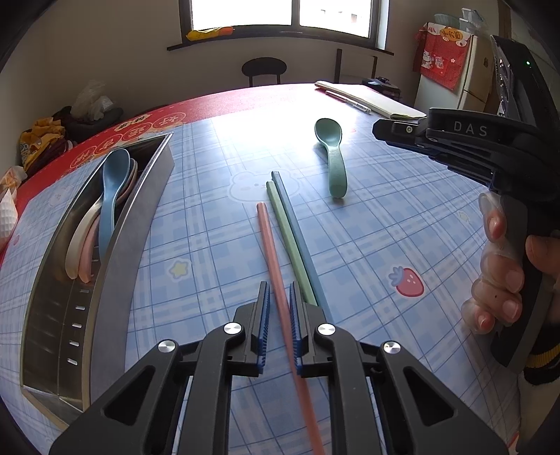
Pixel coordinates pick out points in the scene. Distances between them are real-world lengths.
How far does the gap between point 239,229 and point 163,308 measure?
82 mm

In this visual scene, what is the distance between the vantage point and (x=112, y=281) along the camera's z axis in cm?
10.0

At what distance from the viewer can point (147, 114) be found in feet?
1.332

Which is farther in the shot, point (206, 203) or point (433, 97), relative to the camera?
point (433, 97)

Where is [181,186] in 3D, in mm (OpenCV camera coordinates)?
(-100, -48, 203)

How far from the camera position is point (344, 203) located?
0.185m

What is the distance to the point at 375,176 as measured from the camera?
0.213 m

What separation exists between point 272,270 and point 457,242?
0.586 ft

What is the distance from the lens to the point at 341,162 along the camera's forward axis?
195 millimetres

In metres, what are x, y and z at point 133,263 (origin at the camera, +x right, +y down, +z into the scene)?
(-0.107, 0.022, 0.133)

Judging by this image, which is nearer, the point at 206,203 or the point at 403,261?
the point at 403,261

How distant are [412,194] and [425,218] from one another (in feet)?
0.118

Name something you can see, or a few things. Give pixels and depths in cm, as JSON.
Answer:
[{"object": "green chopstick", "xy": [284, 224], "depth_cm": 16.1}, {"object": "steel utensil holder", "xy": [116, 266], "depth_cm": 10.6}, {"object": "blue spoon", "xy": [110, 200], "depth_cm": 15.3}, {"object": "black chair", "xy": [264, 68], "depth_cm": 93.0}, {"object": "pink chopstick", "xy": [270, 245], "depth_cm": 15.2}, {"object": "green spoon", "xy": [334, 165], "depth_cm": 19.2}]

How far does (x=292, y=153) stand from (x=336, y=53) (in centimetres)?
139.9

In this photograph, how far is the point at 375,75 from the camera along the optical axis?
3.948 ft

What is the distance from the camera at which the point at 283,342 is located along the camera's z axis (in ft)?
0.367

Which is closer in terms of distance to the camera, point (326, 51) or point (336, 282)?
point (336, 282)

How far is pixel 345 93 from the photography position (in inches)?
15.96
